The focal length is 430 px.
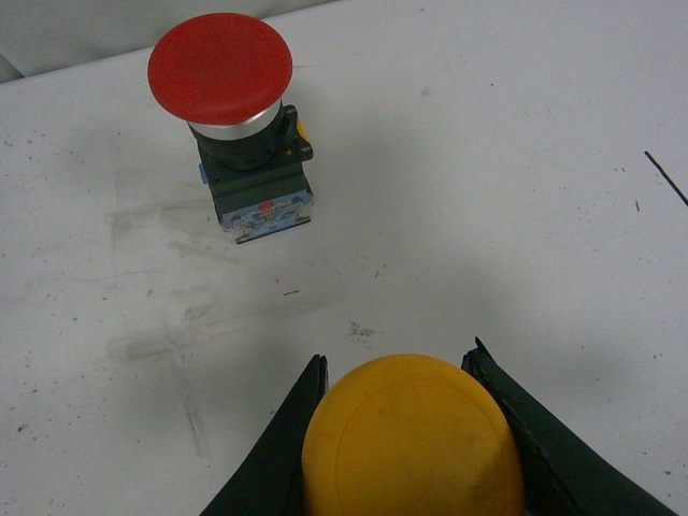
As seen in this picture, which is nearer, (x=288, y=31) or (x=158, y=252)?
(x=158, y=252)

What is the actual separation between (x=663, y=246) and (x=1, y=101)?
1.010 ft

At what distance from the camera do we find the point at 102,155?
0.631 ft

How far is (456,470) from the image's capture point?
0.066 metres

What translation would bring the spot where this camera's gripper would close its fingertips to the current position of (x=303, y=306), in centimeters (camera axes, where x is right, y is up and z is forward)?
(-2.4, 0.6, 6.4)

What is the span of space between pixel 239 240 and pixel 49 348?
0.080 m

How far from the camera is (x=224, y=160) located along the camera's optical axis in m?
0.135

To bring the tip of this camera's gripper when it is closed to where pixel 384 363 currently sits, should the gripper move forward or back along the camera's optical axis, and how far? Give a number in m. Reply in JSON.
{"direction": "back", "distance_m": 0.025}

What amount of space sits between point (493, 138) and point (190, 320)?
0.507 feet

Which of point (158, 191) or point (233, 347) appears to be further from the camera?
point (158, 191)

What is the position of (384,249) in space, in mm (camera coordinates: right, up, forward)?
(16, 5, 174)

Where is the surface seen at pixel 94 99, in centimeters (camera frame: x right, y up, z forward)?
(-12.1, 7.9, 20.5)

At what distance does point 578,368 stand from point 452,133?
113mm

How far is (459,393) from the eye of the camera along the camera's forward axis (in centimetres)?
7.2

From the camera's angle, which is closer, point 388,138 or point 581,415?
point 581,415

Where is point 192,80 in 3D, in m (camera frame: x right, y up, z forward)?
(-0.040, 0.048, 0.112)

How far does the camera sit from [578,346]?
0.524ft

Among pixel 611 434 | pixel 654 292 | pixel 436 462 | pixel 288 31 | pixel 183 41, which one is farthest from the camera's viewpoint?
pixel 288 31

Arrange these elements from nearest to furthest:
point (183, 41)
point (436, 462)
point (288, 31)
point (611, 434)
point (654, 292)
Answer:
point (436, 462) < point (183, 41) < point (611, 434) < point (654, 292) < point (288, 31)

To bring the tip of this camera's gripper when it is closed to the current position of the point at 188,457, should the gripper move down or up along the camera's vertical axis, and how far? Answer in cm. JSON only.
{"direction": "down", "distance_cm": 4.3}

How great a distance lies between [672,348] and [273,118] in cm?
16.6

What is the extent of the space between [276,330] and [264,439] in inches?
3.56

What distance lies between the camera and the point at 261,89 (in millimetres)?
112

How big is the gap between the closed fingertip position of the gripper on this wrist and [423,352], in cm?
6.2

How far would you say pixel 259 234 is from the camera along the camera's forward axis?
0.571 ft

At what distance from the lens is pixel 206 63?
114mm

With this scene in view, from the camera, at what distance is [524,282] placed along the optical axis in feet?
0.556
